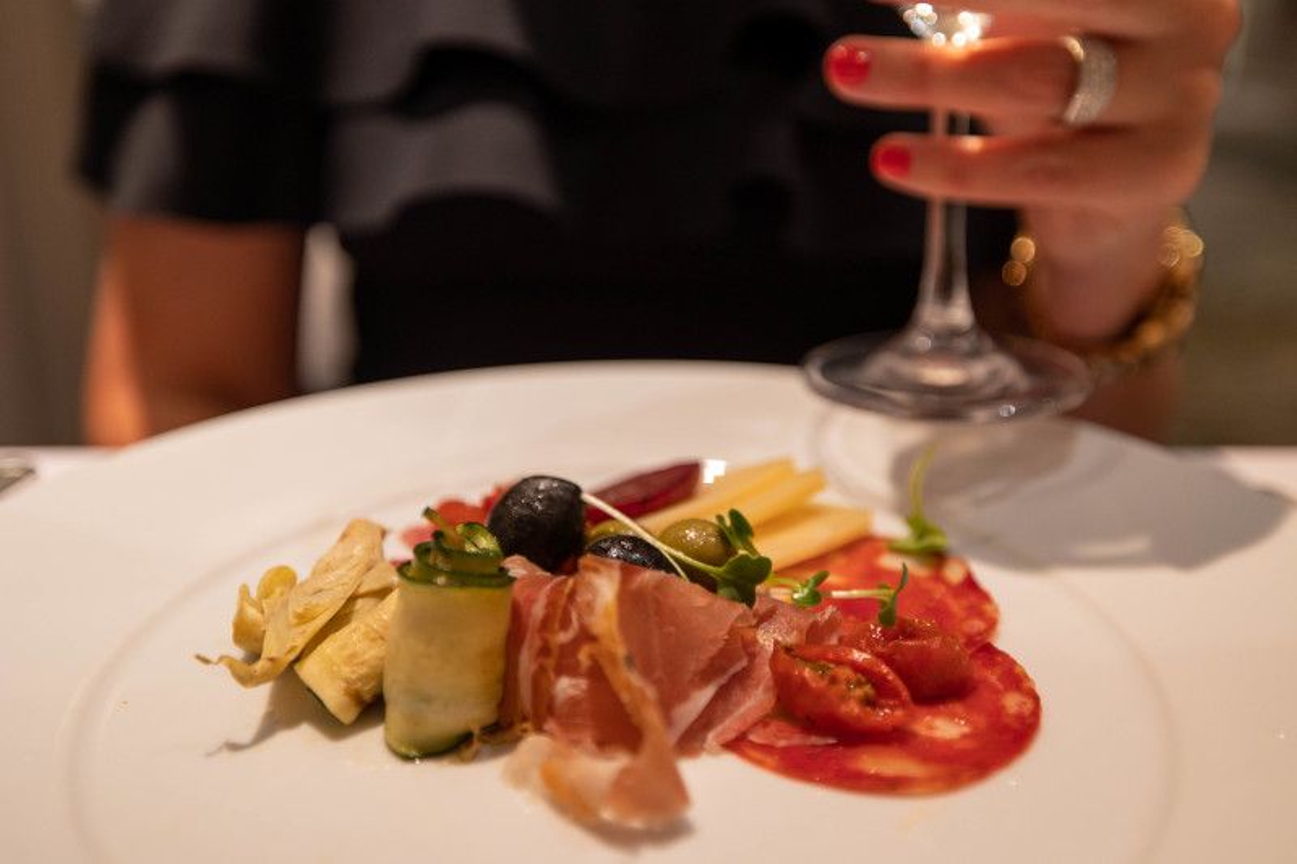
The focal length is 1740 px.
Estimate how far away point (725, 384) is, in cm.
53.7
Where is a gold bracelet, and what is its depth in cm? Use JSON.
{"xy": [1145, 325], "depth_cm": 58.8}
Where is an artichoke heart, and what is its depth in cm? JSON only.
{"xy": [310, 603], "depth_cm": 38.1}
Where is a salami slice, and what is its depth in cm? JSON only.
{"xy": [918, 744], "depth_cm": 36.0}
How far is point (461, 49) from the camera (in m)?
0.588
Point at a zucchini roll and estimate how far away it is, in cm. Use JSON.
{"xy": [448, 641], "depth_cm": 35.5}
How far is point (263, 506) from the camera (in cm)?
46.1
